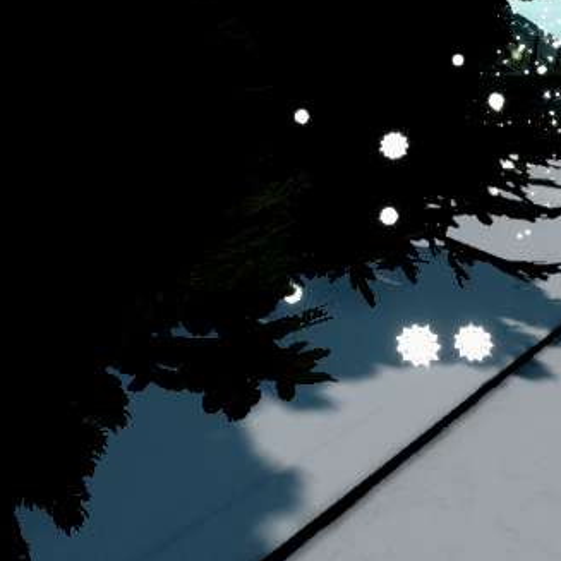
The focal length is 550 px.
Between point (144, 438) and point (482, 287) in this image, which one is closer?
point (144, 438)

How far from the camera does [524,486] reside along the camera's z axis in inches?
159

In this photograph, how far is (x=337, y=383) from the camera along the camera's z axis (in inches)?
189

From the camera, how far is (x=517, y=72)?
62.4 m

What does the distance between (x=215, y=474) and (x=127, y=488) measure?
0.50 metres

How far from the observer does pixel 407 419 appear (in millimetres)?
4329

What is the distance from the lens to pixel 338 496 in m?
3.52

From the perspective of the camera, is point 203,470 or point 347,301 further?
point 347,301

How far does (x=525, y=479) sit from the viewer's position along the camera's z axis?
4.11 meters

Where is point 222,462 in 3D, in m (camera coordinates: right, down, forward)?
(-0.34, 1.08, 3.70)

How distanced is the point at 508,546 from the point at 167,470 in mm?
2065

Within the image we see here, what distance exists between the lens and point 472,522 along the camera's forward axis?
3652 millimetres

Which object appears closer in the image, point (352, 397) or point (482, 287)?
point (352, 397)

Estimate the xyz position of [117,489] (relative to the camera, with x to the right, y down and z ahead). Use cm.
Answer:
(-89, 112, 340)

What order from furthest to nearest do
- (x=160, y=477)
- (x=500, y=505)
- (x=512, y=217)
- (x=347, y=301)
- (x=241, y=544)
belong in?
(x=512, y=217)
(x=347, y=301)
(x=500, y=505)
(x=160, y=477)
(x=241, y=544)

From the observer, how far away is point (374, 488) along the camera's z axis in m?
3.86

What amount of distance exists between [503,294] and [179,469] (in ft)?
18.7

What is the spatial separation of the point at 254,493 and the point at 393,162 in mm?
4080

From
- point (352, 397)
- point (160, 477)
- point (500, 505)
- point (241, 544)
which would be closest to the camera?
point (241, 544)

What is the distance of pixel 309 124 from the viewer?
5190mm

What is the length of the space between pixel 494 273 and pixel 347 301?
3352mm

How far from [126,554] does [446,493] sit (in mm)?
2058

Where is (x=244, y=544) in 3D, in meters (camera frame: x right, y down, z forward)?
(-0.16, 1.29, 3.07)
